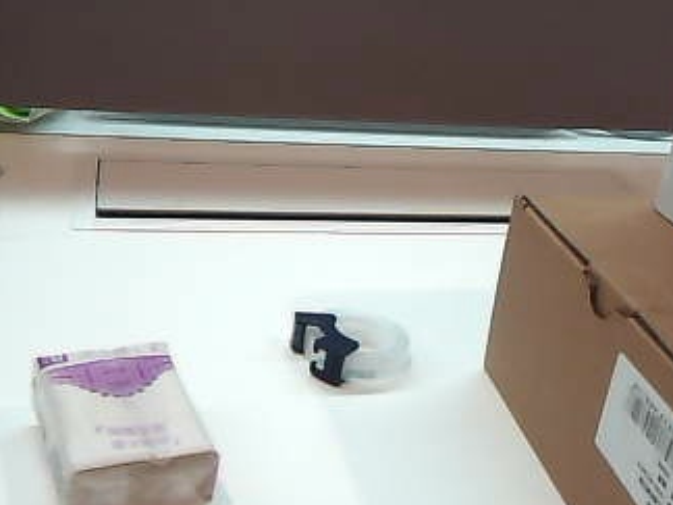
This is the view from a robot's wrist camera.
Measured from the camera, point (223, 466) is 36.7 cm away.
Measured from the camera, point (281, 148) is 68.1 cm away.
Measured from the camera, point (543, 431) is 38.4 cm away.
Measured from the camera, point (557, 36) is 67.6 cm away.
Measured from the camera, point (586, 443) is 34.8 cm away.
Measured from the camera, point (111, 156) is 63.8 cm away.
